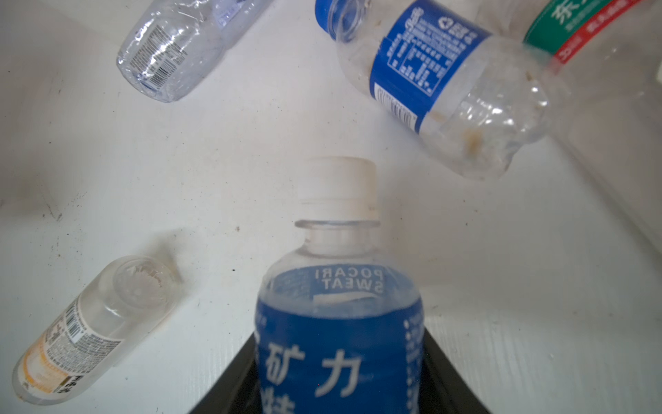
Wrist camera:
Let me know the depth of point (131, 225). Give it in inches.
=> Maybe 9.5 inches.
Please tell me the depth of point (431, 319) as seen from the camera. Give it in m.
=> Depth: 0.154 meters.
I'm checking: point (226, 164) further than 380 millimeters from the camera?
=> Nope.
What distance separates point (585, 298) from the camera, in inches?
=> Approximately 5.2 inches.
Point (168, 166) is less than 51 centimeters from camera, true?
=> Yep.
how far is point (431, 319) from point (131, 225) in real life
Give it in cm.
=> About 29.5 centimeters apart.
